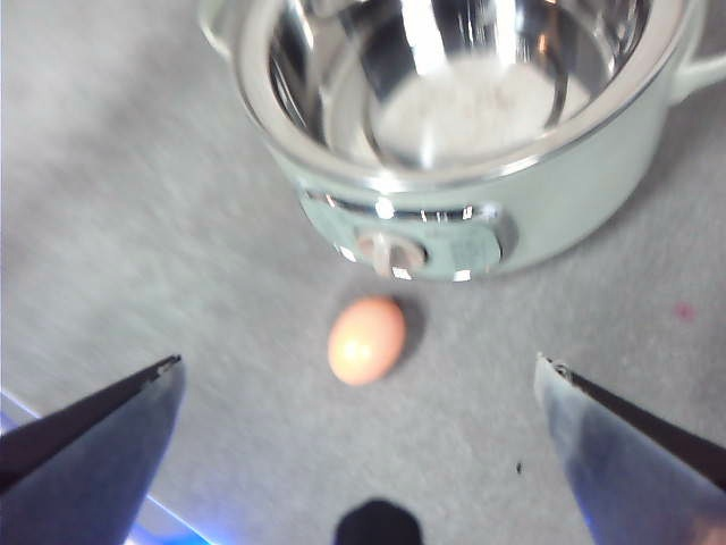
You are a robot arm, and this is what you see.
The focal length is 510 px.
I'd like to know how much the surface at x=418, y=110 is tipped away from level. 2°.
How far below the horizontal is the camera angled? 64°.
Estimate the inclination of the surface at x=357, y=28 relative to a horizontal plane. 68°.
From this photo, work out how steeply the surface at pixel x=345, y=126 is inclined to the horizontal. 48°.
